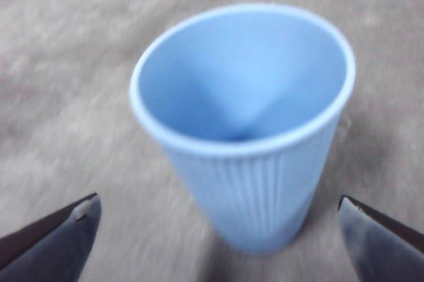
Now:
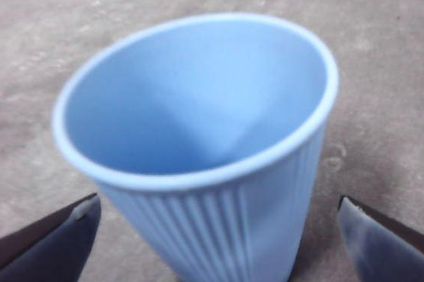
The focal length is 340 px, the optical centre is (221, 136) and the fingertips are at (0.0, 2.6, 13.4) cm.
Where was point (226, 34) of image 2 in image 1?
[257, 24]
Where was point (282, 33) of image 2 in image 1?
[306, 25]
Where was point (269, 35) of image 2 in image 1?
[294, 26]
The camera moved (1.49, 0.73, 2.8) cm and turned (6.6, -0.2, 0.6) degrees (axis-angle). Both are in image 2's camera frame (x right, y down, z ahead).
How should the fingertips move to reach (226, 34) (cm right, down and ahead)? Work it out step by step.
In image 1: (257, 24)
Lens distortion: small
Without the rotation = (257, 24) rotated by (-6.6, 0.2, -0.6) degrees = (256, 66)
Parallax in y = 66 − 34 = 32 px
Pixels from centre = 66 − 136 = -70 px
Depth = (focal length × move down − pixels from centre × move ahead) / parallax = (340 × 0.73 − (-70) × 2.8) / 32 = (248.2 − (-196)) / 32 = 444.2 / 32 = 13.9 cm
Right of the camera = (x − centre x) × depth / focal length = (226 − 221) × 13.9 / 340 = 0.2 cm
Down from the camera = (y − centre y) × depth / focal length = (34 − 136) × 13.9 / 340 = -4.2 cm
From the fingertips = (right, down, depth) − fingertips = (0.2, -4.2, 13.9) − (0.0, 2.6, 13.4) = (0.2, -6.8, 0.5) cm
Between the fingers? no
